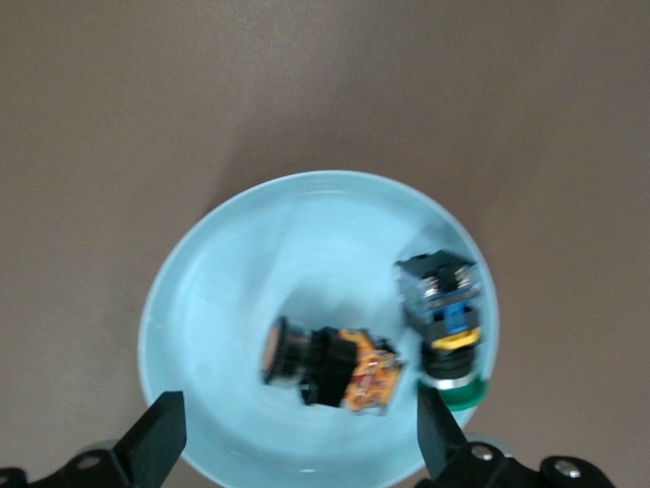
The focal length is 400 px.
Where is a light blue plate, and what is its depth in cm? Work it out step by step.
Location: (204, 295)
Endpoints: (139, 329), (498, 329)
Span in the image = 498 - 139 = 359 px
Physical span: about 18.5 cm
Distance from the camera = focal length * physical span / span in the image = 400 * 18.5 / 359 = 20.6 cm
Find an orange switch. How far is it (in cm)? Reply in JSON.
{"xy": [330, 367], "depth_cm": 19.0}
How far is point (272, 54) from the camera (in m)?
0.188
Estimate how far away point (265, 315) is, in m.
0.212
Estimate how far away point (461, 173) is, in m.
0.216
